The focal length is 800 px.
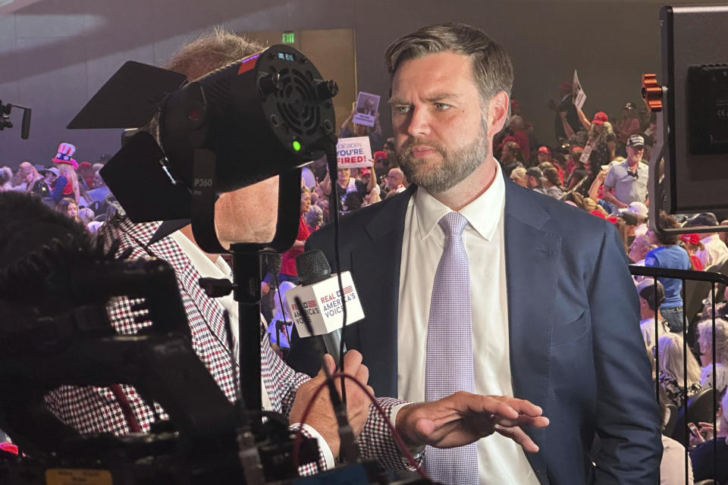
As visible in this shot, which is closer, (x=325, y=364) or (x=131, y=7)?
(x=325, y=364)

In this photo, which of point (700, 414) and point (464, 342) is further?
point (700, 414)

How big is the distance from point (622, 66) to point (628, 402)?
11.0 metres

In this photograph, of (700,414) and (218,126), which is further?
(700,414)

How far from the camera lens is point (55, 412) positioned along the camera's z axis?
0.79m

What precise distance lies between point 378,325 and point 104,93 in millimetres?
1205

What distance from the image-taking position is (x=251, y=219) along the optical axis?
146cm

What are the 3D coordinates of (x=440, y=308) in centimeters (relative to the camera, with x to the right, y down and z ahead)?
(21, 18, 216)

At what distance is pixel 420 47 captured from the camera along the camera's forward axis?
2314 millimetres

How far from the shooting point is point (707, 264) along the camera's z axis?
6.27 meters

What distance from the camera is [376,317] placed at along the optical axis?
7.32ft

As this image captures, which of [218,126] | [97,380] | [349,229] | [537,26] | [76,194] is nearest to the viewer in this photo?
[97,380]

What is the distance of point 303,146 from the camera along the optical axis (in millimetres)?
989

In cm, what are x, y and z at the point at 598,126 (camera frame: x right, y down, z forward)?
(303, -149, 1032)

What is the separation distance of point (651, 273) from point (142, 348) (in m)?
2.58

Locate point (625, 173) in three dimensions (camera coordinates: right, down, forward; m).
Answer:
(2.80, -0.74, 8.56)

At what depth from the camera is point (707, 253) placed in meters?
6.30

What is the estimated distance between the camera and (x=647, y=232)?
6605mm

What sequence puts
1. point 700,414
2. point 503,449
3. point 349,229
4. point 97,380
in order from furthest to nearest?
point 700,414 → point 349,229 → point 503,449 → point 97,380

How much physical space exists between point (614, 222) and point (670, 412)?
358cm

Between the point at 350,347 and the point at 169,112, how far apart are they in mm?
1334

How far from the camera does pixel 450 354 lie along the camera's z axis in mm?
2092

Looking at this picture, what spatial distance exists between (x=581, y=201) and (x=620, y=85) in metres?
4.34
